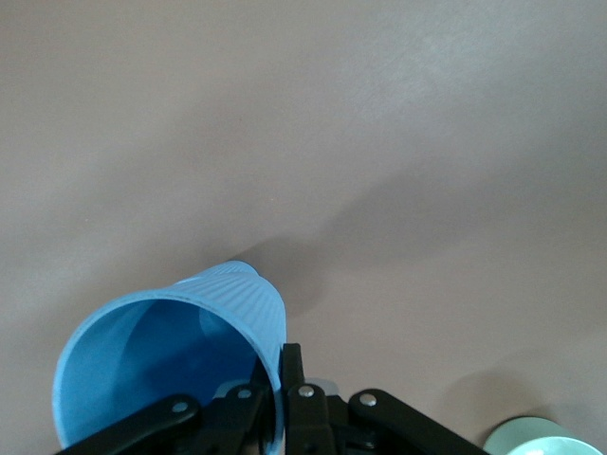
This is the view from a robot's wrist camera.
ok so the spot at pixel (248, 118) and the held cup at (170, 364), which one is further away from the camera in this shot
Reply in plain English.
=> I'd go with the spot at pixel (248, 118).
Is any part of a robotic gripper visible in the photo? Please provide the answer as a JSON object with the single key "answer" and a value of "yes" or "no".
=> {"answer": "yes"}
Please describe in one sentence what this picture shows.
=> The picture shows a black gripper holding a blue cup with a ribbed exterior above a plain greyish-beige surface, with a pale green round object partly visible in the lower right corner.
